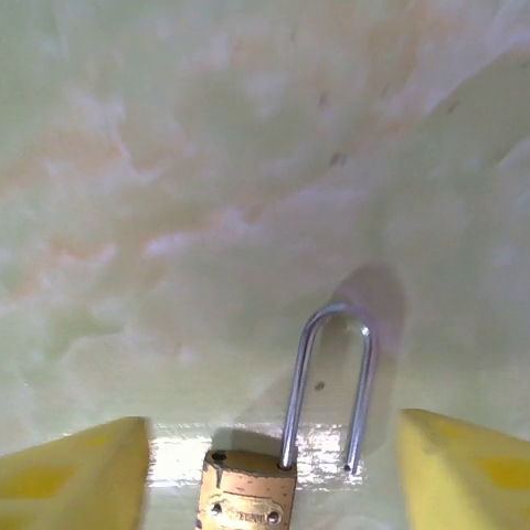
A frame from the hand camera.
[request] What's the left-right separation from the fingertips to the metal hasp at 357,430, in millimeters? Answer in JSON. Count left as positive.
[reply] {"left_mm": -28}
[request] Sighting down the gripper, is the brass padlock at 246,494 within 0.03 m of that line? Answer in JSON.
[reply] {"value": false}
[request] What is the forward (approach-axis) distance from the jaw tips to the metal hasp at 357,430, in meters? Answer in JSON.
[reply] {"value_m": 0.035}
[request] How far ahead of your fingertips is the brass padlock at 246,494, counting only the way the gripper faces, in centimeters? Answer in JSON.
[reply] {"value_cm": 2.1}
